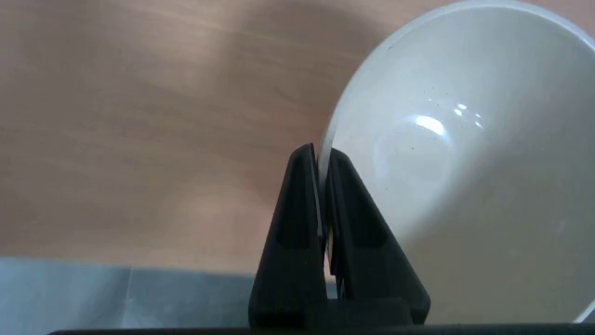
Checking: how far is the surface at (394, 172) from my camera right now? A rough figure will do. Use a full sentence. From where the picture was taken, the surface at (394, 172) is about 18 cm away.
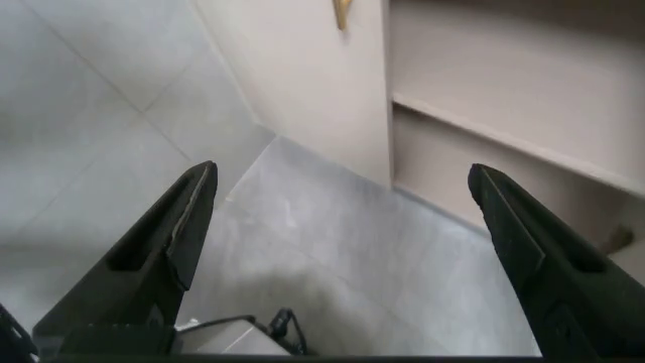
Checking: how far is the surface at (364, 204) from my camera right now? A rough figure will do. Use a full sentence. From where the picture was taken, the surface at (364, 204) is about 91 cm away.
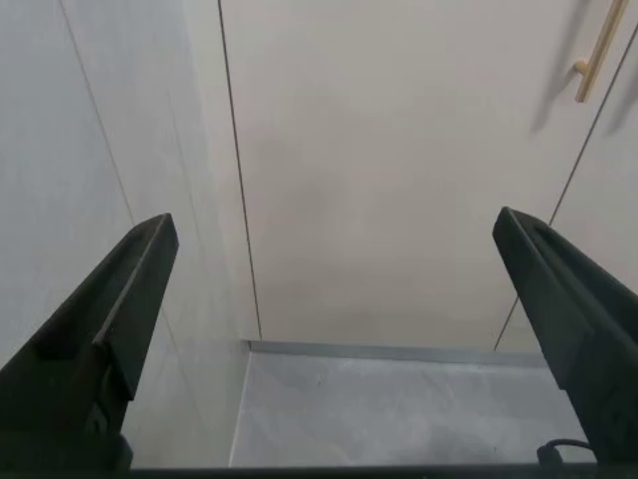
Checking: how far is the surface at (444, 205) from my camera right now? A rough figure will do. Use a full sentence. From where the picture was taken, the surface at (444, 205) is about 57 cm away.
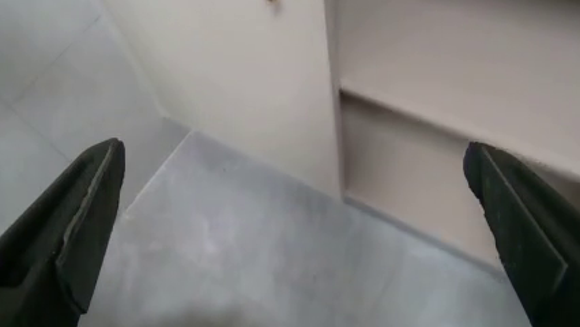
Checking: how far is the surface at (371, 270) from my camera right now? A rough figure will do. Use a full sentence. From where the picture was taken, the surface at (371, 270) is about 86 cm away.
